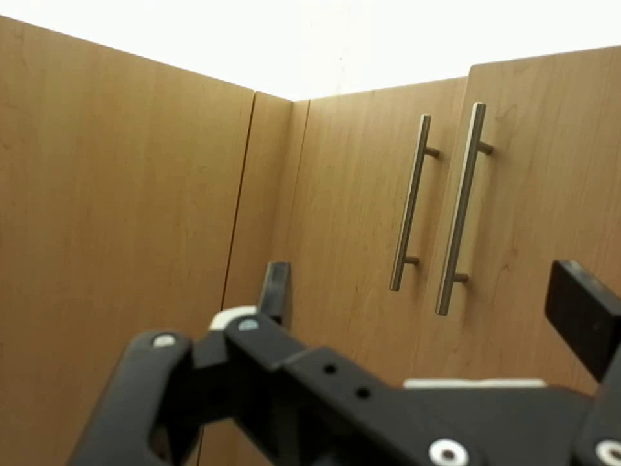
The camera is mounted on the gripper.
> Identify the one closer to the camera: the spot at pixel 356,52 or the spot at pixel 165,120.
spot at pixel 165,120
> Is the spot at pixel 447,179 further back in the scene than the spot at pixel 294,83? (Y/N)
N
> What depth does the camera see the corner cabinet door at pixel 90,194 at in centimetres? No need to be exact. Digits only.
71
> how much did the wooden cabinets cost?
can't tell from the photo
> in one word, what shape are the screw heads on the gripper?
round
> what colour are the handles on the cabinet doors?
silver
